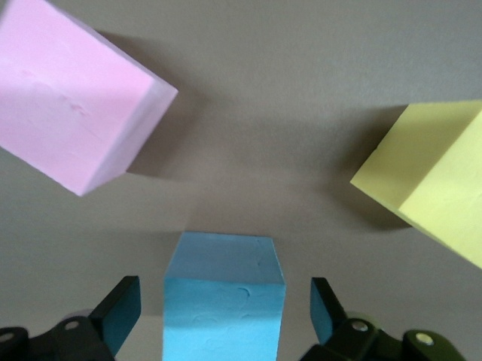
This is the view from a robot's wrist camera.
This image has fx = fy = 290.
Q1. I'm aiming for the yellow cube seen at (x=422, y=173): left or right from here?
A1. right

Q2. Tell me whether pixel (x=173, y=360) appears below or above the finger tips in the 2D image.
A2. below

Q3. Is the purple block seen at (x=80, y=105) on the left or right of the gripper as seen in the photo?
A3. left

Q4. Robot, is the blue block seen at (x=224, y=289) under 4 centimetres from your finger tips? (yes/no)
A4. yes

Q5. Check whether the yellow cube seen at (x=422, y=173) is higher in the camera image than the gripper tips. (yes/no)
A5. yes

